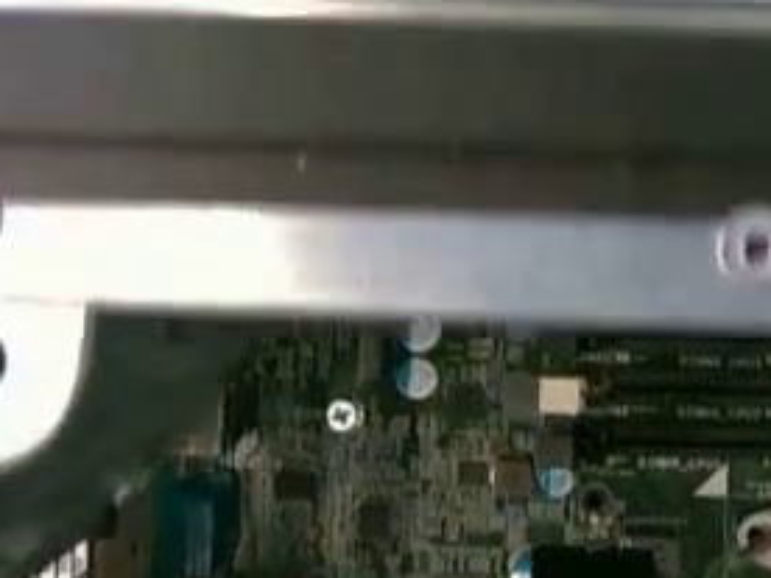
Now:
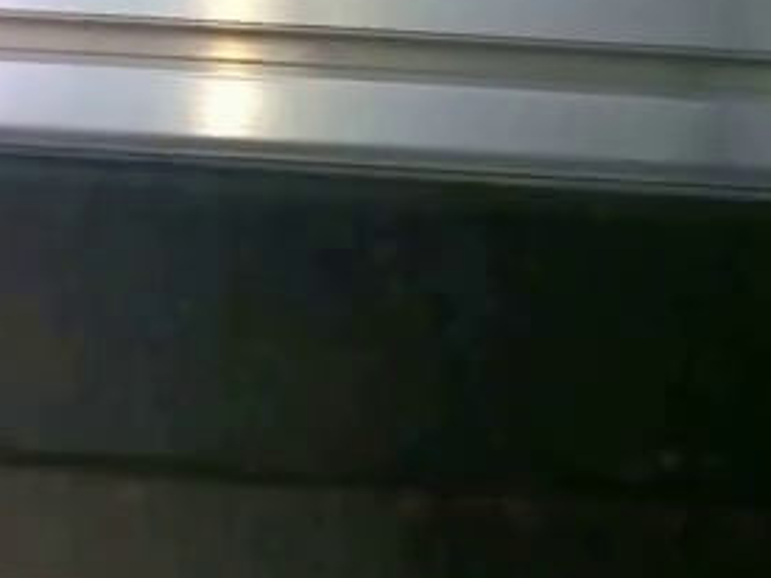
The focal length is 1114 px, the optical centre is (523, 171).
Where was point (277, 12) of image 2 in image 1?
out of view
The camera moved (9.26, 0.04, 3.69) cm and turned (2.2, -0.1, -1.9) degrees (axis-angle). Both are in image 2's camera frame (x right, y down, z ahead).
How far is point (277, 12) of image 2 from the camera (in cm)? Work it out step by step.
Match in image 1: out of view, so can't triangulate
Depth ≈ 20.2 cm
